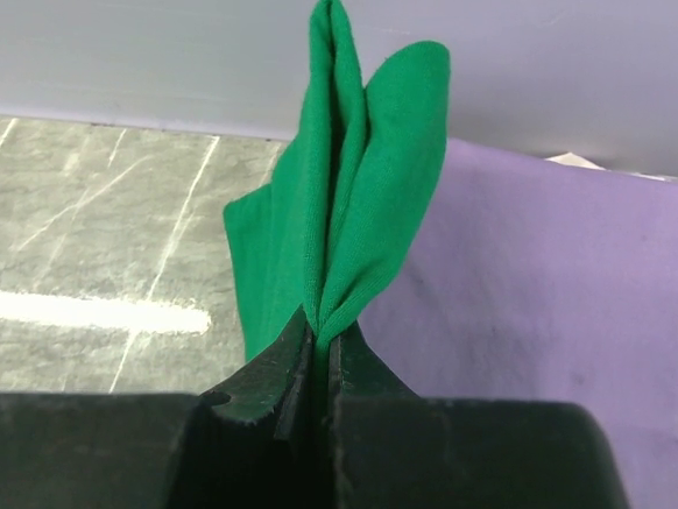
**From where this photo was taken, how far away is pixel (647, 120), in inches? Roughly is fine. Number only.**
11

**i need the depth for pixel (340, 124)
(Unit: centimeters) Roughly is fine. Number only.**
13

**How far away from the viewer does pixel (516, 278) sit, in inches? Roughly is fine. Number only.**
11

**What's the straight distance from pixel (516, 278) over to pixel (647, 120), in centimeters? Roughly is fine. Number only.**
12

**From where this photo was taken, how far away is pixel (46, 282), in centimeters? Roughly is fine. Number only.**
32

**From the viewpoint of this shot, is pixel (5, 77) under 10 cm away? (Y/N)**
N.

